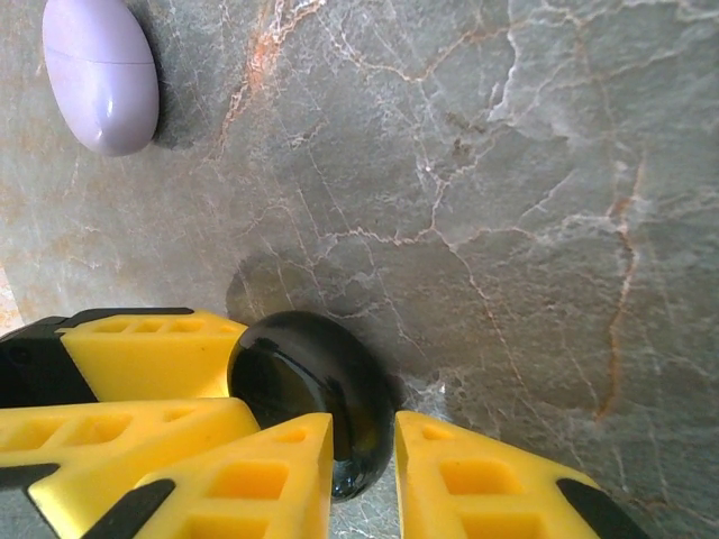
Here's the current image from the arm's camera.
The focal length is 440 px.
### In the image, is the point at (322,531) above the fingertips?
No

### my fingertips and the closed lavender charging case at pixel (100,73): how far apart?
About 0.121 m

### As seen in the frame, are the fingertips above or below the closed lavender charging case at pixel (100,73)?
Below

